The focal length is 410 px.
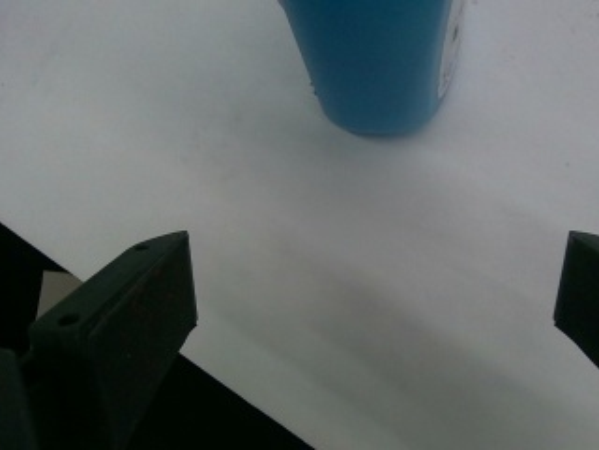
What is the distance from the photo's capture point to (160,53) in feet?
0.583

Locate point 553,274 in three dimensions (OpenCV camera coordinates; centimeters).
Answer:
(8.1, 1.6, 12.3)

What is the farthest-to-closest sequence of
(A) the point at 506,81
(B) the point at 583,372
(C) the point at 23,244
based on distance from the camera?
(C) the point at 23,244, (A) the point at 506,81, (B) the point at 583,372

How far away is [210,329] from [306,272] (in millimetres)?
40

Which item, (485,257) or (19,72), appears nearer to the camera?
(485,257)

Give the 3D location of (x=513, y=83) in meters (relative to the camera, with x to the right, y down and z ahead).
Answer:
(0.076, -0.050, 0.137)

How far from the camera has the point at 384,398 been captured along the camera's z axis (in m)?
0.130

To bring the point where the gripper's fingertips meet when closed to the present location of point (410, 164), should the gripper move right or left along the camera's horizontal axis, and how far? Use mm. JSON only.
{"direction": "right", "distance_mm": 20}

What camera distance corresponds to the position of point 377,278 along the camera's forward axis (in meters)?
0.137

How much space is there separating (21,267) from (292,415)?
5.36 inches

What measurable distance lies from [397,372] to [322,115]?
9.5 cm

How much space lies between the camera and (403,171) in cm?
14.1

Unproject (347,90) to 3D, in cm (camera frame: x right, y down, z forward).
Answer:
(1.3, -3.7, 11.2)

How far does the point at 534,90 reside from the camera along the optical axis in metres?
0.134

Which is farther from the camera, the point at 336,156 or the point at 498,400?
the point at 336,156

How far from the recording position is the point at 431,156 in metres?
0.140

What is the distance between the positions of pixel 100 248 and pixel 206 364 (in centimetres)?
6.4

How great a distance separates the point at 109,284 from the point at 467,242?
106mm

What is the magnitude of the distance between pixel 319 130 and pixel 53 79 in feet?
0.412

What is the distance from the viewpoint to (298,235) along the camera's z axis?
0.483 feet

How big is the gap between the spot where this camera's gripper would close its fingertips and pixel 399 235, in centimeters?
3.1

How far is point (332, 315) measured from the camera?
0.139m

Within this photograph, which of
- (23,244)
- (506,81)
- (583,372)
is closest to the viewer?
(583,372)

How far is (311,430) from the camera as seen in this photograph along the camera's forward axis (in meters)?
0.134

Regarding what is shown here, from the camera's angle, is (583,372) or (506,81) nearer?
(583,372)

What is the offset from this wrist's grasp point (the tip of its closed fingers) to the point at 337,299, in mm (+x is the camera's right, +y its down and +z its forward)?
(-6, 19, 28)

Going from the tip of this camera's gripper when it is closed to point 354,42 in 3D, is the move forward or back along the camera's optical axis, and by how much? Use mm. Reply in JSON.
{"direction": "back", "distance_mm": 20}
